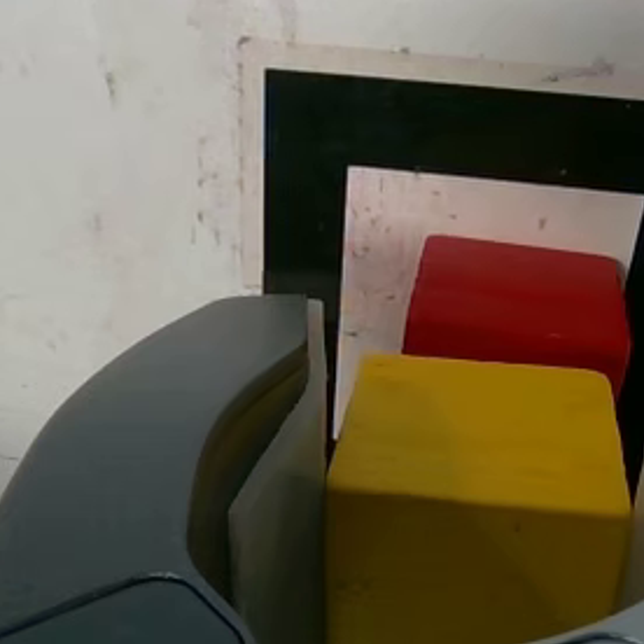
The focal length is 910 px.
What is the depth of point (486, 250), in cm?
18.8
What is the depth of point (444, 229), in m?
0.19
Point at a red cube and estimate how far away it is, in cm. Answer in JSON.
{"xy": [493, 302], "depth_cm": 16.9}
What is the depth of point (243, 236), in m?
0.20
